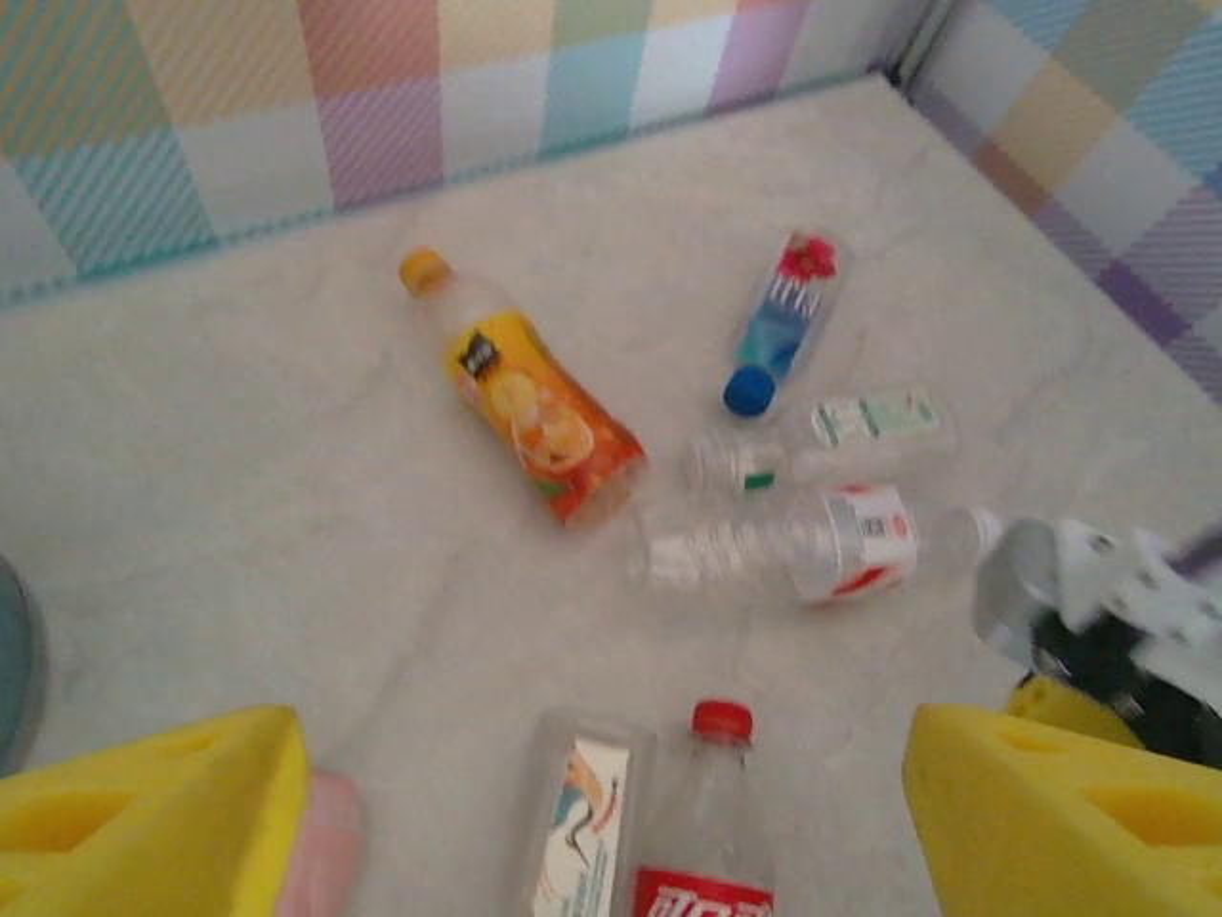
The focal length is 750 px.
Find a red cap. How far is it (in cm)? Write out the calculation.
Position in the image: (715, 717)
Endpoints: (692, 716), (751, 722)
Size in the image = √((751 - 692)² + (722 - 716)²) = 59 px
Real size ≈ 2.9 cm
Depth = focal length · real size / size in the image = 750 · 2.9 / 59 = 36.9 cm
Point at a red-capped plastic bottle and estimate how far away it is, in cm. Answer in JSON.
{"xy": [707, 858], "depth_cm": 33.0}
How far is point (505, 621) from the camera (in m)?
0.418
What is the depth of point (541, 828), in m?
0.318
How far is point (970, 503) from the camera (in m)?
0.509
